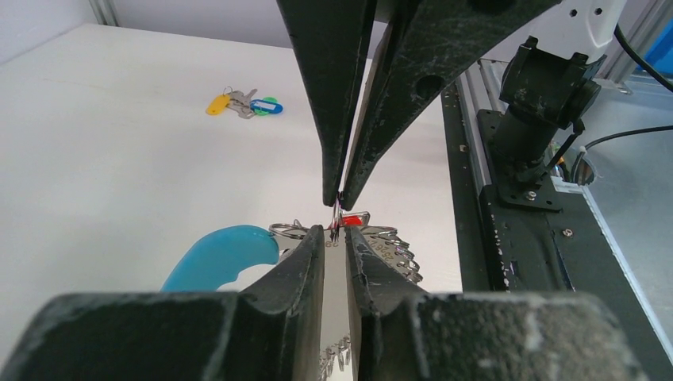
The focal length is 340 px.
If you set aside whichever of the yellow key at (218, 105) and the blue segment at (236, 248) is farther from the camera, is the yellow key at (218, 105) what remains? no
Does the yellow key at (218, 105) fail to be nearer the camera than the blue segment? yes
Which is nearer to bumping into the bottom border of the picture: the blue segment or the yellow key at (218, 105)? the blue segment
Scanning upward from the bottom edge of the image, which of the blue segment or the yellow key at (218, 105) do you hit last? the yellow key
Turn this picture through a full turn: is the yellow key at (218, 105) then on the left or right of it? left
